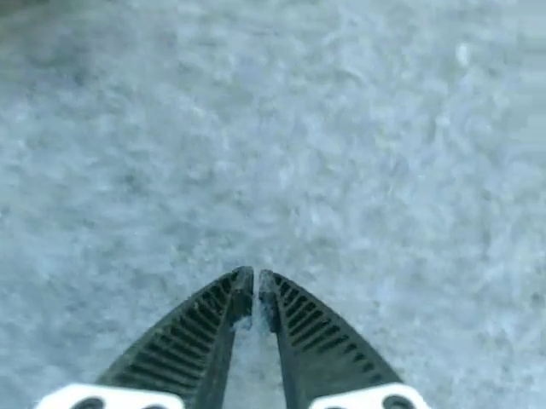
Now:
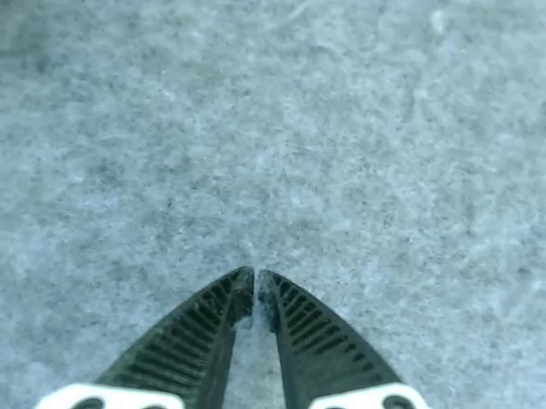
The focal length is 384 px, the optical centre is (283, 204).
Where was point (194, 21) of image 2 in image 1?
[227, 43]
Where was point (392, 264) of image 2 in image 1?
[407, 284]
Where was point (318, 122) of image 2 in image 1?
[341, 143]
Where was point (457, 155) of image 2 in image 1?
[475, 181]
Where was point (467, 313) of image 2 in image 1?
[480, 335]
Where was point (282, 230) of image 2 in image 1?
[301, 246]
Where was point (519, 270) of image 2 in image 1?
[533, 296]
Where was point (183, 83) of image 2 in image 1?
[213, 100]
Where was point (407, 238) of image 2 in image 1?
[423, 259]
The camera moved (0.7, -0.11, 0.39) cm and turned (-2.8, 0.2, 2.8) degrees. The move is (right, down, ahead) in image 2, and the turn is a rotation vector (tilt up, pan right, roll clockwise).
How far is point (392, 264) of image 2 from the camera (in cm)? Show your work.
In image 1: (407, 284)
Lens distortion: small
With the camera's turn undone = (407, 284) rotated by (2.8, -0.2, -2.8) degrees = (408, 258)
Shift in x = 408 - 392 = 16 px
Pixels from centre = 408 - 283 = 125 px
Depth = (focal length * move right - pixels from centre * move ahead) / shift = (384 * 0.7 - 125 * 0.39) / 16 = (268.8 - 48.75) / 16 = 220.05 / 16 = 13.8 cm
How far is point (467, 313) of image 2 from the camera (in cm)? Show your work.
In image 1: (480, 335)
Lens distortion: small
With the camera's turn undone = (480, 335) rotated by (2.8, -0.2, -2.8) degrees = (481, 305)
Shift in x = 481 - 467 = 14 px
Pixels from centre = 481 - 283 = 198 px
Depth = (focal length * move right - pixels from centre * move ahead) / shift = (384 * 0.7 - 198 * 0.39) / 14 = (268.8 - 77.22) / 14 = 191.58 / 14 = 13.7 cm
